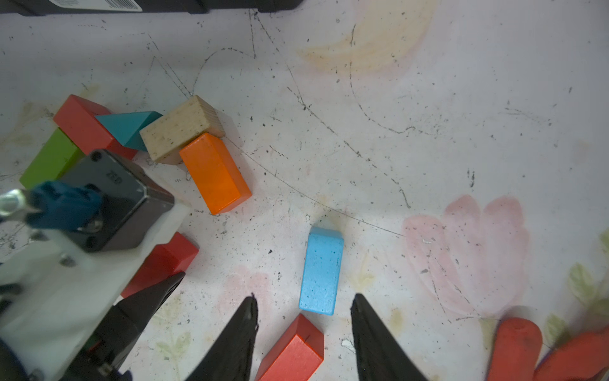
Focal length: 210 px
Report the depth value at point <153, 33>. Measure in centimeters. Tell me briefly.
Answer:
That's 21.8 cm.
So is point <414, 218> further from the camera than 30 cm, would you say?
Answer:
No.
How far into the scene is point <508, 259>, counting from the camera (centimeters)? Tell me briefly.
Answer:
That's 18.4 cm.
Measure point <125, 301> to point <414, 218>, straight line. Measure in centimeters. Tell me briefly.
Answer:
Somewhere around 22.5 cm.
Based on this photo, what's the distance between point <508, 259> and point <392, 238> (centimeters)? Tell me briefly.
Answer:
Close to 9.8 cm.
